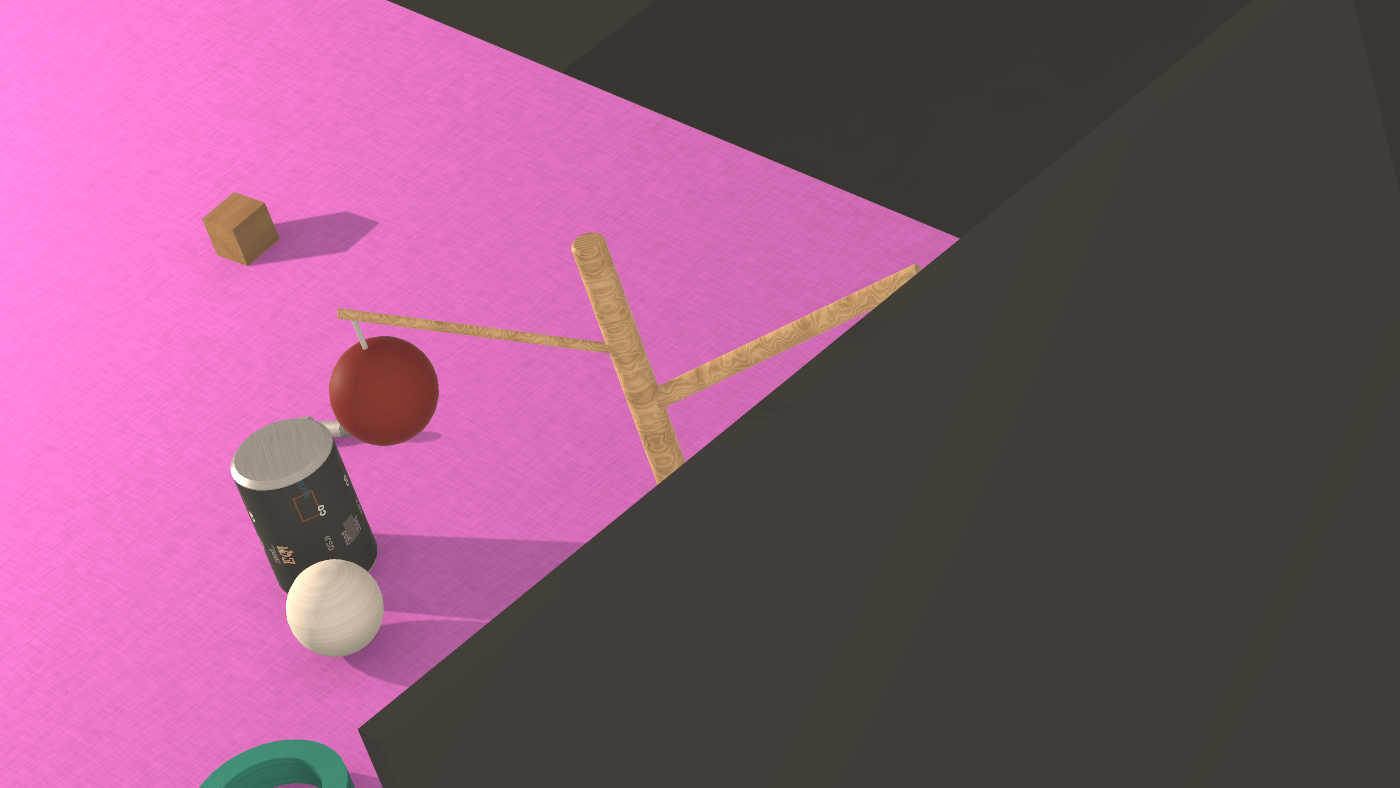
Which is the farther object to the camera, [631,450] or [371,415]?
[631,450]

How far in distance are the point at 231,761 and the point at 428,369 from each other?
44.0cm

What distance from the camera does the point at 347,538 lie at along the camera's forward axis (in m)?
3.53

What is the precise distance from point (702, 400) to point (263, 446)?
317 millimetres

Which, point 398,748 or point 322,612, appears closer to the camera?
point 398,748

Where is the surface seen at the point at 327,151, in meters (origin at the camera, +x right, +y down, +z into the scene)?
(-0.292, -0.190, 3.997)

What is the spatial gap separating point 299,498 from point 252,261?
44.8 centimetres

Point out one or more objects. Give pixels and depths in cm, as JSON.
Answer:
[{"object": "block", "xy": [241, 229], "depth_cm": 388.8}, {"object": "ball", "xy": [384, 391], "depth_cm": 306.3}]

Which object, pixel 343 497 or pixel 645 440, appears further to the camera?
pixel 343 497

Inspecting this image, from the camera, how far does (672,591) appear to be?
2.92 meters

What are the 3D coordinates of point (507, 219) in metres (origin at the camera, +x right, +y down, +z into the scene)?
(-0.145, -0.132, 3.855)

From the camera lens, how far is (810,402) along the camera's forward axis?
2.94 meters

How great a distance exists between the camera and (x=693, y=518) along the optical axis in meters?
2.91

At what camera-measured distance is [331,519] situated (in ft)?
11.54

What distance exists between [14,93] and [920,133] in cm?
120.9

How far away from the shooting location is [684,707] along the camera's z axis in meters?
2.95

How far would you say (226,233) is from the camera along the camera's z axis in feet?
12.77

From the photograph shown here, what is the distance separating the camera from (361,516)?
11.641ft
